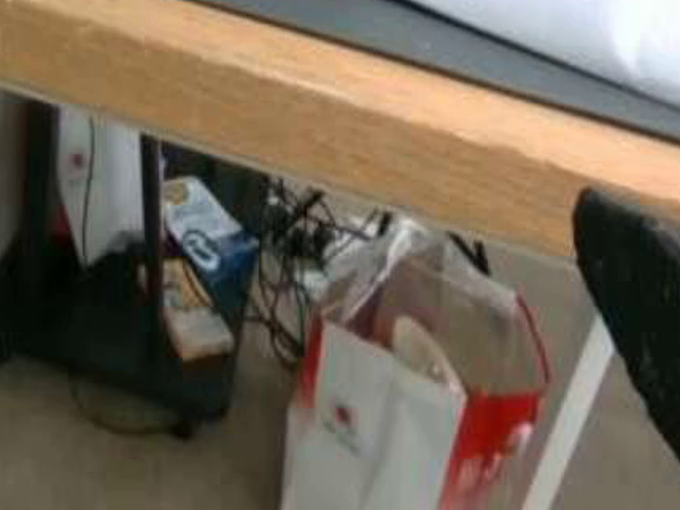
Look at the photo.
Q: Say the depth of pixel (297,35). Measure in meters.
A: 0.258 meters
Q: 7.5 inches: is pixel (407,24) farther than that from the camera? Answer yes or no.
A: Yes
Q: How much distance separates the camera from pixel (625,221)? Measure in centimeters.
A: 11.8 centimeters
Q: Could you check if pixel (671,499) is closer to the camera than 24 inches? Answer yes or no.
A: No
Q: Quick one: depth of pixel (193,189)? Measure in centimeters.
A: 155.9 centimeters
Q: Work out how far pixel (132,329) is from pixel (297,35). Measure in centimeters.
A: 108.9 centimeters
